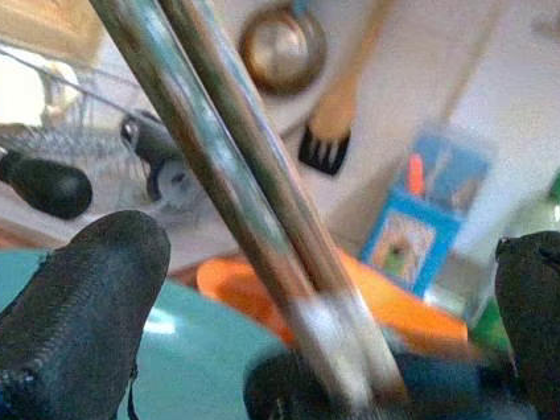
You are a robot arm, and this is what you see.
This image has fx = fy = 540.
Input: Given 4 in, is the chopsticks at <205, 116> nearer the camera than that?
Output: yep
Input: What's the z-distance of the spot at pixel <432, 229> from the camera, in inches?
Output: Close to 26.7 in.
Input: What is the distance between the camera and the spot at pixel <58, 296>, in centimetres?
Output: It's roughly 6.9 cm from the lens.
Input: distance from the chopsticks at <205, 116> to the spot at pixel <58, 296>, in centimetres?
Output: It's about 3.3 cm.
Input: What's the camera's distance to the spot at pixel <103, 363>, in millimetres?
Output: Close to 73 mm.
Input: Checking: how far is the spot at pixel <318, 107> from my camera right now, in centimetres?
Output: 78.4 cm from the camera.
